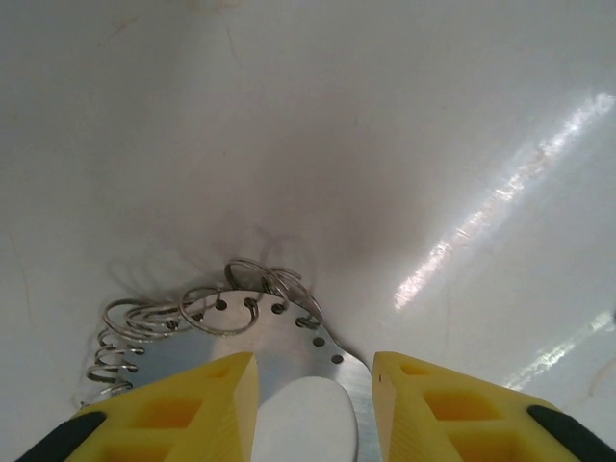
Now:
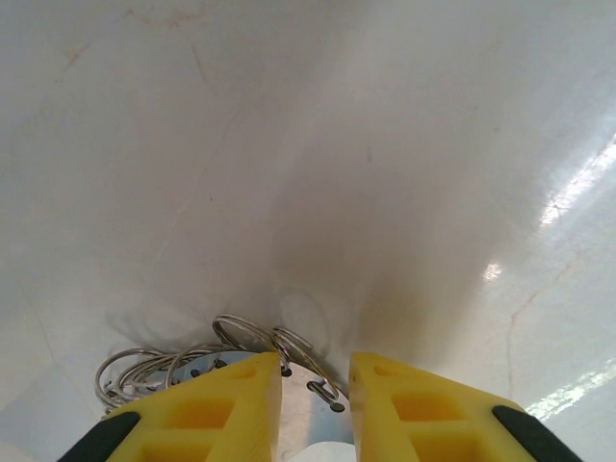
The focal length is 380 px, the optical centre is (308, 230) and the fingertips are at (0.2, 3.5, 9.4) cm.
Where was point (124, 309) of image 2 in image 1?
[126, 257]
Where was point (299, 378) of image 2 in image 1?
[290, 315]
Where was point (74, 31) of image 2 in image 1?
[126, 6]
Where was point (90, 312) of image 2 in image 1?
[89, 262]
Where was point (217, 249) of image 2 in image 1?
[226, 197]
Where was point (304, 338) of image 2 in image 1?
[299, 277]
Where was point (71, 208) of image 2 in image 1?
[89, 159]
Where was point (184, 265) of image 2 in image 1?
[193, 212]
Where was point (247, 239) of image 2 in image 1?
[254, 188]
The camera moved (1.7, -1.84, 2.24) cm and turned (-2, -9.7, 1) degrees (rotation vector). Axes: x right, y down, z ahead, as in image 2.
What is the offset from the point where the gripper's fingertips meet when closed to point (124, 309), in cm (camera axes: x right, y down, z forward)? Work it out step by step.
Match in image 1: (126, 257)
Lens distortion: small
Without the rotation = (126, 257) rotated by (2, 9.7, -1) degrees = (200, 245)
Parallax in x = 200 - 124 = 76 px
Pixels from centre = 200 - 308 = -108 px
Depth = (focal length × move right - pixels from centre × move ahead) / parallax = (380 × 1.7 - (-108) × 2.24) / 76 = (646 - (-241.92)) / 76 = 887.92 / 76 = 11.7 cm
Right of the camera = (x - centre x) × depth / focal length = (124 - 308) × 11.7 / 380 = -5.7 cm
Down from the camera = (y - centre y) × depth / focal length = (309 - 230) × 11.7 / 380 = 2.4 cm
Offset = (right, down, depth) - fingertips = (-5.7, 2.4, 11.7) - (0.2, 3.5, 9.4) = (-5.9, -1.1, 2.3) cm
Would closing now pinch that exact spot? no
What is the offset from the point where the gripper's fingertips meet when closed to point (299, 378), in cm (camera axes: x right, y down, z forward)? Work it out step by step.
Match in image 1: (290, 315)
Lens distortion: small
Without the rotation = (290, 315) rotated by (2, 9.7, -1) degrees = (356, 301)
Parallax in y = 301 - 378 = -77 px
Pixels from centre = 301 - 230 = 71 px
Depth = (focal length × move down - pixels from centre × move ahead) / parallax = (380 × (-1.84) - 71 × 2.24) / (-77) = (-699.2 - 159.04) / (-77) = -858.24 / (-77) = 11.1 cm
Right of the camera = (x - centre x) × depth / focal length = (299 - 308) × 11.1 / 380 = -0.3 cm
Down from the camera = (y - centre y) × depth / focal length = (378 - 230) × 11.1 / 380 = 4.3 cm
Offset = (right, down, depth) - fingertips = (-0.3, 4.3, 11.1) - (0.2, 3.5, 9.4) = (-0.5, 0.8, 1.7) cm
Would closing now pinch that exact spot? maybe
